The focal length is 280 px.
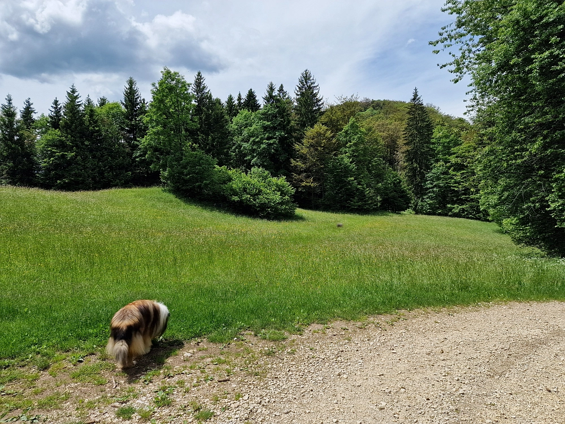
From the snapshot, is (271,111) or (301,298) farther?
(271,111)

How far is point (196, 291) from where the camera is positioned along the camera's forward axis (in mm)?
7789

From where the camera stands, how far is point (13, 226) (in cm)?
1398

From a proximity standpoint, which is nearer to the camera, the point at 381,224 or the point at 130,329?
the point at 130,329

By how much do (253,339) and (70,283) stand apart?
5.90 metres

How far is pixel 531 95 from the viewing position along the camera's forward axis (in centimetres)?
1205

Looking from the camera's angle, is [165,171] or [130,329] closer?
[130,329]

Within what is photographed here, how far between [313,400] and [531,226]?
16.4 meters

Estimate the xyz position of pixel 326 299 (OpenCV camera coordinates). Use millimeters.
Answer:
(1197, 2371, 7656)

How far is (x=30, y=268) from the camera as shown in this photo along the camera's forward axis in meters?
8.82

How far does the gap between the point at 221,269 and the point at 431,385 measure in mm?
7393

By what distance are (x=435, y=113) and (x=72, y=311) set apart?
83605 millimetres

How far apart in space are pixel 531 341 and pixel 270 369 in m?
5.30

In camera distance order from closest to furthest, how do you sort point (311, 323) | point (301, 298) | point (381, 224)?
point (311, 323) < point (301, 298) < point (381, 224)

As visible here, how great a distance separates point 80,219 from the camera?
18.3 m

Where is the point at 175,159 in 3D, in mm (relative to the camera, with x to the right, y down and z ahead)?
(-12247, -6010, 32625)

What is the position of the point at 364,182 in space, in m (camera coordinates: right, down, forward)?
(12.48, -4.53, 43.38)

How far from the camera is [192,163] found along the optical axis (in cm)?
3184

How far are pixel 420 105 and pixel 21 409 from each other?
57.4m

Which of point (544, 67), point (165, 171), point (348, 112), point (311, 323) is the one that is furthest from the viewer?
point (348, 112)

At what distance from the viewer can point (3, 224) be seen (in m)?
14.4

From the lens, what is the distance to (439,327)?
6422mm

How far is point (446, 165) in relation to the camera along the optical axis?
153 ft
